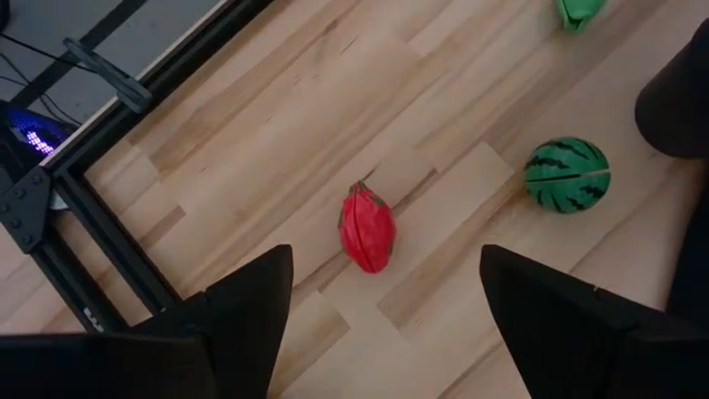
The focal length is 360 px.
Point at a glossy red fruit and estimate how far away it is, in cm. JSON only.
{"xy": [368, 227], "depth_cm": 28.8}
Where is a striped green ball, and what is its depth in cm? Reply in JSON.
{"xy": [567, 172], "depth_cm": 27.2}
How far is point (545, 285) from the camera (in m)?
0.076
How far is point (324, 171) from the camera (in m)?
0.341
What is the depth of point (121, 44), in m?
1.322
